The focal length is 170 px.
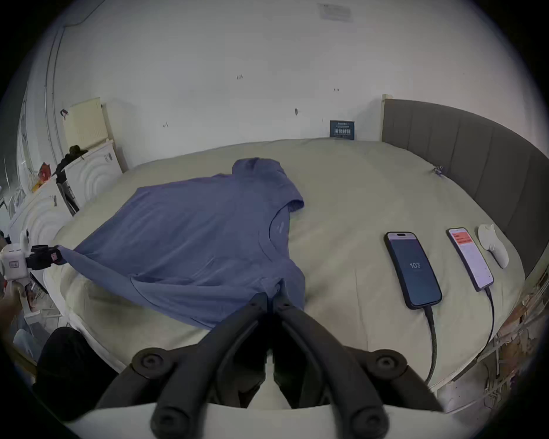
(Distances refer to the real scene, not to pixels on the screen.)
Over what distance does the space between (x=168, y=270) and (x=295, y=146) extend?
77.7cm

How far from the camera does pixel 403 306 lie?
0.164 meters

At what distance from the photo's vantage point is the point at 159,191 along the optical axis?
0.468 m

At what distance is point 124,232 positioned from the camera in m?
0.313

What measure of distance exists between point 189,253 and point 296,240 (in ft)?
0.611

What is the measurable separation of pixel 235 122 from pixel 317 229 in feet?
3.408

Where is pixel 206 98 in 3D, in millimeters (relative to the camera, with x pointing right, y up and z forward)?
(-460, 830, 888)

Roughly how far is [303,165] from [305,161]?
1.69 inches

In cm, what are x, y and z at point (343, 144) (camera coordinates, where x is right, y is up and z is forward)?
(37.0, 40.7, 79.5)

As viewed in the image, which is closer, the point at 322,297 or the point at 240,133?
the point at 322,297

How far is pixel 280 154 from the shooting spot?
705 mm

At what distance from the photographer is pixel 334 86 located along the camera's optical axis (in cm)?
81.4

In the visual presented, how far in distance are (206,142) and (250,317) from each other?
1.283 meters

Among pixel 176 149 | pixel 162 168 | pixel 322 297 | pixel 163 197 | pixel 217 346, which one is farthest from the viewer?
pixel 176 149

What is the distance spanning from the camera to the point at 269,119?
3.225 feet

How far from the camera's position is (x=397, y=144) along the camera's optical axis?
711mm

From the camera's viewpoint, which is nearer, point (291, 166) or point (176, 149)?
point (291, 166)

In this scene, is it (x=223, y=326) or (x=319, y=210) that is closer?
(x=223, y=326)

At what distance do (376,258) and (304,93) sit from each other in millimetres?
1076

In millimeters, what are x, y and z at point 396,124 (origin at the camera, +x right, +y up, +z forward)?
(696, 541, 688)

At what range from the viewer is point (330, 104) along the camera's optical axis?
2.931ft

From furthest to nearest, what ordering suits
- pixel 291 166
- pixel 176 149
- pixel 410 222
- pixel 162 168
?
pixel 176 149, pixel 162 168, pixel 291 166, pixel 410 222

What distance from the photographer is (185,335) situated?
0.163 metres
